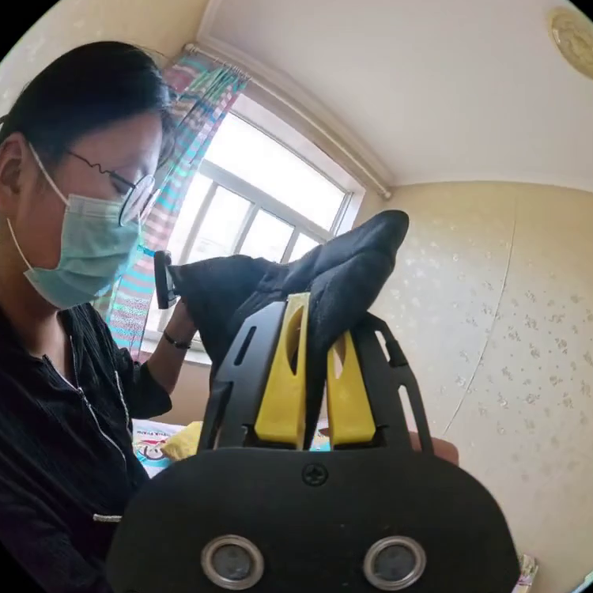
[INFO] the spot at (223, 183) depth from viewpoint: 6.9 feet
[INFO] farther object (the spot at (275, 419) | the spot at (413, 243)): The spot at (413, 243)
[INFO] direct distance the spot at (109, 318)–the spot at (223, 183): 5.5 feet
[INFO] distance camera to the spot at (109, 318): 5.0 feet
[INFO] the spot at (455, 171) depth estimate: 6.6 feet
